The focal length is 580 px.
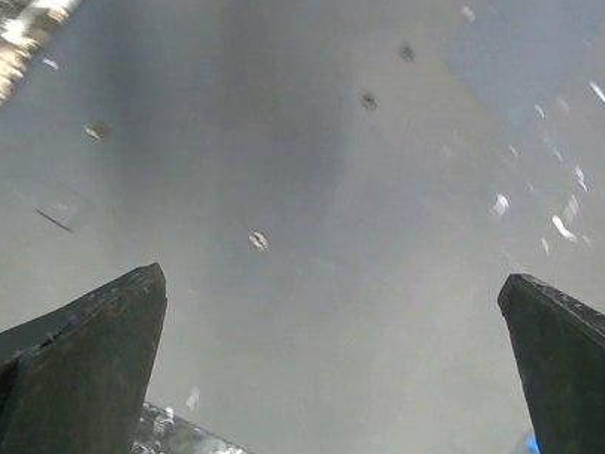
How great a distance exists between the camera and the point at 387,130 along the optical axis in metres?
0.23

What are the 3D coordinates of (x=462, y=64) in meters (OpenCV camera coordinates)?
(0.063, -0.064, 0.224)

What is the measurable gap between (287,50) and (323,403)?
0.15 m

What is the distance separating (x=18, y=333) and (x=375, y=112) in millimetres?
155

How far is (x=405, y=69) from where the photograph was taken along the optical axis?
219 millimetres

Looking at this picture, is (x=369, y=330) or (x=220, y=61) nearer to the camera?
(x=220, y=61)

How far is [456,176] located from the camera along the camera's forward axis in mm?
239

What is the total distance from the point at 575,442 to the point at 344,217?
0.14 m

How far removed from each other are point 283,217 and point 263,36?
6.7cm

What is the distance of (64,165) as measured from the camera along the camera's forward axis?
20.1 cm

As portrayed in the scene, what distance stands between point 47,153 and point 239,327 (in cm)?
9.6

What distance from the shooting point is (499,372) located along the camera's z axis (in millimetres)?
278

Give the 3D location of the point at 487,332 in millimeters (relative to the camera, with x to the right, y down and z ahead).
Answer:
(87, 49, 268)

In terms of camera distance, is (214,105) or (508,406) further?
(508,406)

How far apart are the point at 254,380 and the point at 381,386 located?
2.30 inches

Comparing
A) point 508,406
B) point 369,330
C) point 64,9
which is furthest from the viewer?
point 508,406

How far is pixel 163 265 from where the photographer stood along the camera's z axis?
22.0 centimetres

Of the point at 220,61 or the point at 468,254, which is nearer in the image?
the point at 220,61

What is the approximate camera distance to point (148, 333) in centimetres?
13.7

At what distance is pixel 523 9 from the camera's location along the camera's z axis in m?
0.22

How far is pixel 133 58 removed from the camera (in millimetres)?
195

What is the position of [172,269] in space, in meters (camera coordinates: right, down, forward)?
(-0.048, 0.016, 0.222)

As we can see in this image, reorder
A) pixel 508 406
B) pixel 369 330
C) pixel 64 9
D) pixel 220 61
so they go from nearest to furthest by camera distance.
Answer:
1. pixel 220 61
2. pixel 64 9
3. pixel 369 330
4. pixel 508 406
